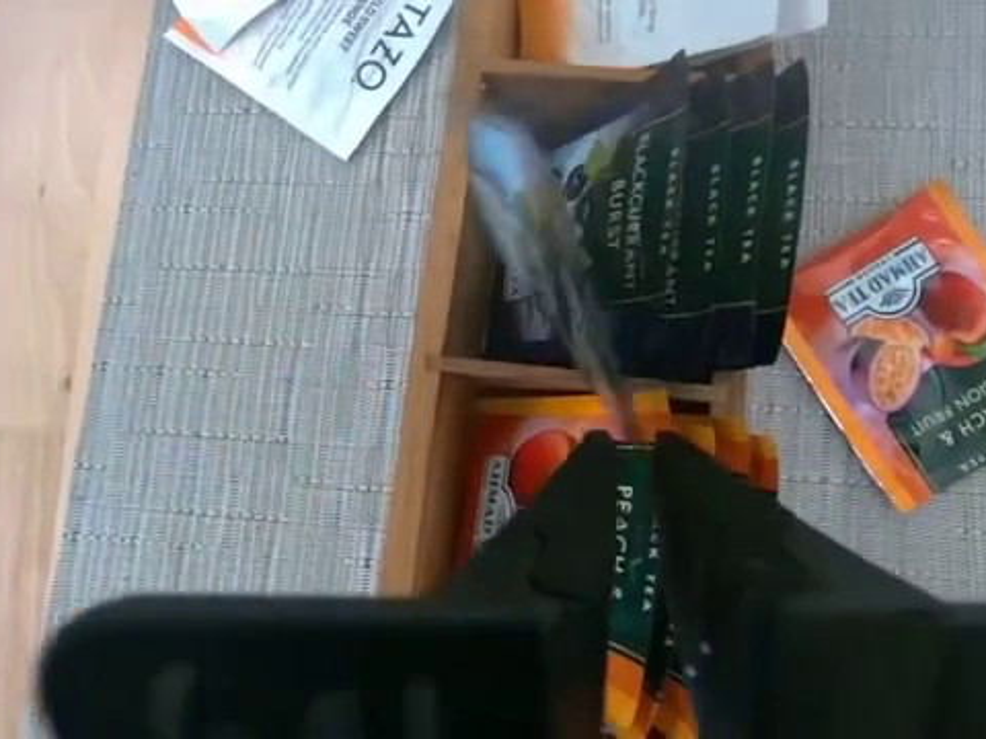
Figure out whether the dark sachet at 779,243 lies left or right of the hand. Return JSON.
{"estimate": "right"}
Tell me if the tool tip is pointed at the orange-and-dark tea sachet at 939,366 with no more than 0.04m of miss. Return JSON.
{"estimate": false}
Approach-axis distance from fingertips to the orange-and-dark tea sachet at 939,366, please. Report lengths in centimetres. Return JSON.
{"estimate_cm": 8.7}
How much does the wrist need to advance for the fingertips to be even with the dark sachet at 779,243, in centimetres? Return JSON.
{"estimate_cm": 4.3}
